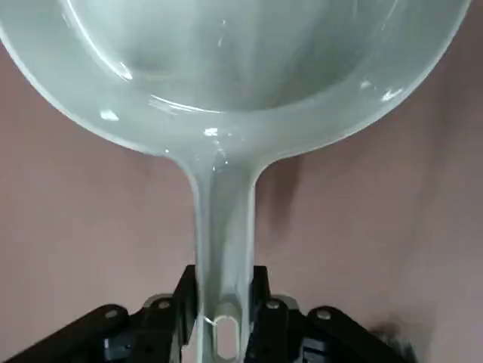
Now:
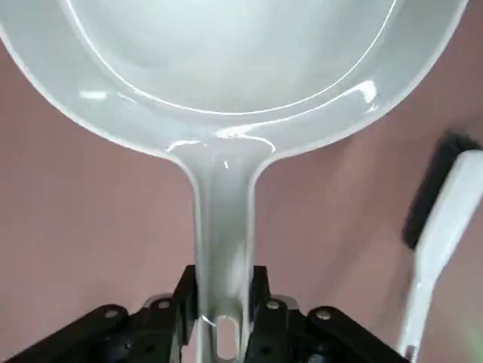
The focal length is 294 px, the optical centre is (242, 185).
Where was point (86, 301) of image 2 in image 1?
out of view
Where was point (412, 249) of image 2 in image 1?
out of view
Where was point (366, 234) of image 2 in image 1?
out of view
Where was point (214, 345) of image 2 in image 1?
moved
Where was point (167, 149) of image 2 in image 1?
moved
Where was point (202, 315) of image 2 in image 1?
moved
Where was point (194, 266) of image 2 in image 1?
on the gripper
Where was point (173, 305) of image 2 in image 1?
on the gripper
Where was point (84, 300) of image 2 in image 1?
out of view
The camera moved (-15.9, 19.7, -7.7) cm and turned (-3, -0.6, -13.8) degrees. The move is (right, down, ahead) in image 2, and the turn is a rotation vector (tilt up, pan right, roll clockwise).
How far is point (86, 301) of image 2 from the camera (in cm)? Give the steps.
In image 1: out of view, so can't triangulate
Depth by eye ≈ 53.7 cm
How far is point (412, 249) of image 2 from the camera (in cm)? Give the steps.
In image 1: out of view, so can't triangulate
Depth by eye ≈ 39.0 cm
